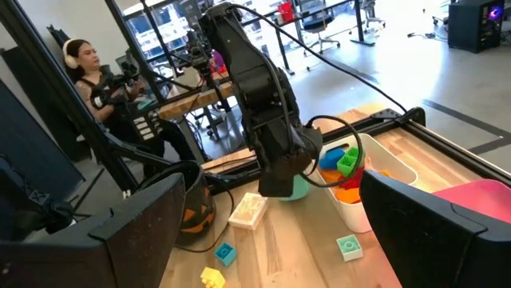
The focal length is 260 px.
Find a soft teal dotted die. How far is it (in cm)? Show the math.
Position in the image: (350, 247)
Endpoints: (341, 250), (359, 244)
Apparent size = sqrt((359 - 341)**2 + (250 - 244)**2) = 19 px
Real size ~ 3.2 cm
Distance = focal length * real size / apparent size = 260 * 3.2 / 19 = 43.8 cm
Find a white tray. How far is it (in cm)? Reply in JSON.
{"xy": [386, 162], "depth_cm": 52.5}
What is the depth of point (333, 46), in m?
5.126
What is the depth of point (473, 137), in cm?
181.7
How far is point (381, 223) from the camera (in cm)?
9.3
